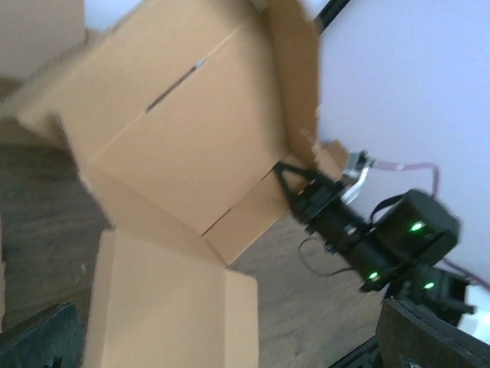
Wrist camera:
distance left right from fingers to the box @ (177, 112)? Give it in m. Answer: I need to move sideways to line up with the box @ (177, 112), and the move is 0.05 metres left.
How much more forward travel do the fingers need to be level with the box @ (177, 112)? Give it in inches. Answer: For the fingertips to be even with the box @ (177, 112), the arm must advance 9 inches.
